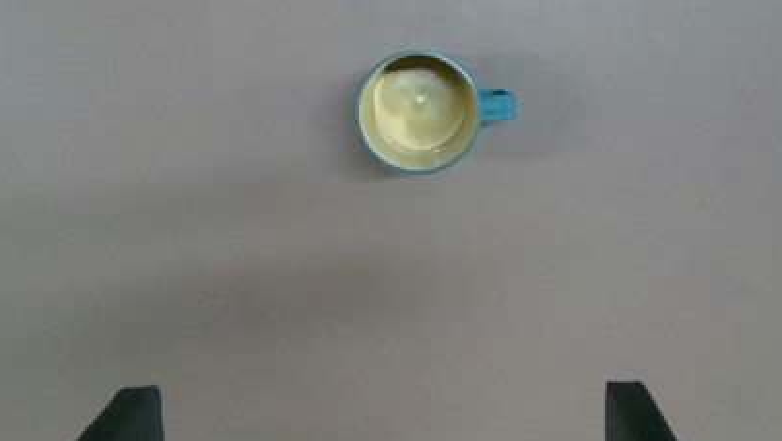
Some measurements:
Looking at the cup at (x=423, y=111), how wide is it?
0.090 meters.
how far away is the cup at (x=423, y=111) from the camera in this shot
0.582 meters.
